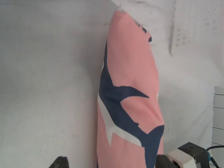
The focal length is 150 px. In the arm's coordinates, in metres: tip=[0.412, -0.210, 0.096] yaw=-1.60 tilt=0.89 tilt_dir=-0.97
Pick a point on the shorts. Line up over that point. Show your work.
Shorts: pixel (129, 86)
Spot straight below the gripper: (50, 131)
Error right in the image ≈ 0.063 m
Error up in the image ≈ 0.041 m
Image right, in the arm's axes = (cos(yaw), sin(yaw)) = (cos(-1.60), sin(-1.60)) = (-0.029, -1.000)
Image up, in the arm's axes = (-sin(yaw), cos(yaw)) = (1.000, -0.029)
Move = error right · image right + error up · image up = 0.063 · (-0.029, -1.000) + 0.041 · (1.000, -0.029) = (0.039, -0.064) m
New position = tip + move = (0.412, -0.210) + (0.039, -0.064) = (0.451, -0.274) m
Distance to move = √(0.039² + (-0.064)²) = 0.075 m
Already lined up (within 0.02 m)? 0.075 ≥ 0.02, so no
